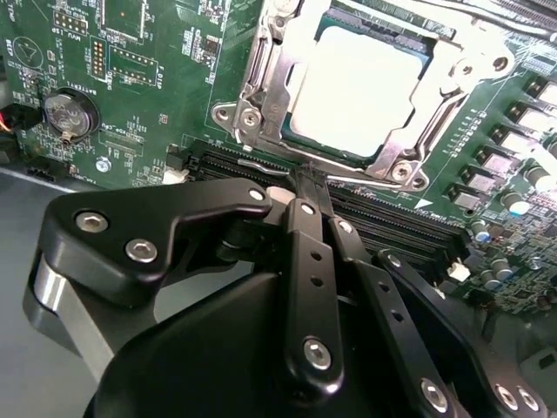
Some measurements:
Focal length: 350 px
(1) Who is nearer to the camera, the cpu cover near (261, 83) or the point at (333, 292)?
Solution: The point at (333, 292).
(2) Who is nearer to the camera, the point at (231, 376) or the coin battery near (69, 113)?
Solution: The point at (231, 376).
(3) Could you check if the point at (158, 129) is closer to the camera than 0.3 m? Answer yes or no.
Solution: Yes.
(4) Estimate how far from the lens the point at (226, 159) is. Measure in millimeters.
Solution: 157 mm.
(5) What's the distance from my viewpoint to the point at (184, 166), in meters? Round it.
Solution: 0.15 m.
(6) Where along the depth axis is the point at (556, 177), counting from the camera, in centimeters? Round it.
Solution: 14 cm.
